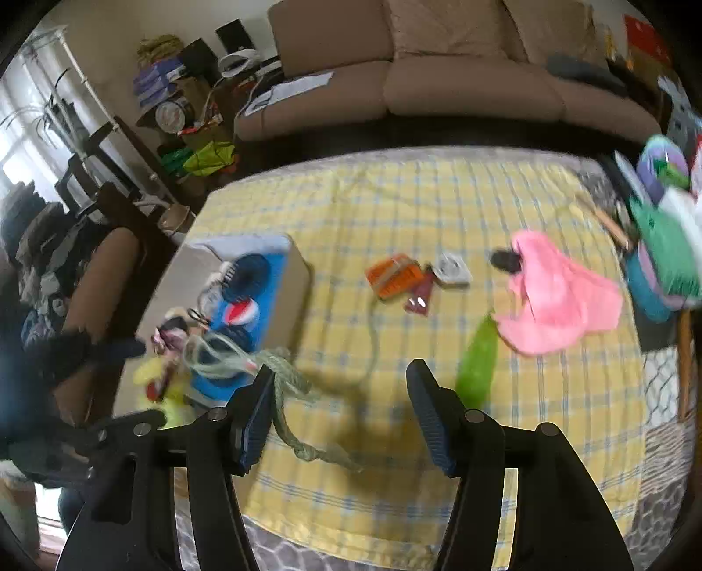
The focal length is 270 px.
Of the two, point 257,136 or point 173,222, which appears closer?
point 257,136

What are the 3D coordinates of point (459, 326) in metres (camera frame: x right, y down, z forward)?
(0.119, 0.036, 0.260)

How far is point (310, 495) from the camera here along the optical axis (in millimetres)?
208

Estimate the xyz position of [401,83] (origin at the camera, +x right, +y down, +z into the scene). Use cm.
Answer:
(19.3, -70.0, 69.8)

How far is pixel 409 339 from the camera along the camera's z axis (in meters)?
0.268

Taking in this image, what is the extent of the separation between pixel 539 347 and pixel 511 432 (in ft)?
0.638

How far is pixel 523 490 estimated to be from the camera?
0.050m

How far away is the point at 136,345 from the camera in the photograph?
0.559 feet

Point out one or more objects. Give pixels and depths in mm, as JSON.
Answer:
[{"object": "yellow checked tablecloth", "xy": [395, 211], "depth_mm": 364}]

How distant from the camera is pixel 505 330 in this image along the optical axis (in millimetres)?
222

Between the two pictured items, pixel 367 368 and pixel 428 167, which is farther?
pixel 428 167

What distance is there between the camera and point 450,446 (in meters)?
0.066

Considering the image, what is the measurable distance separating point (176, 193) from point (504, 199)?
1.419 meters

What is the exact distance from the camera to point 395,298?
296 mm

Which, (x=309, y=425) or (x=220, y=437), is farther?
(x=309, y=425)

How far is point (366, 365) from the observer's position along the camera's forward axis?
267 millimetres

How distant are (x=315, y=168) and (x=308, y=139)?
522 millimetres

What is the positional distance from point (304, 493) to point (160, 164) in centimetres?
178.0
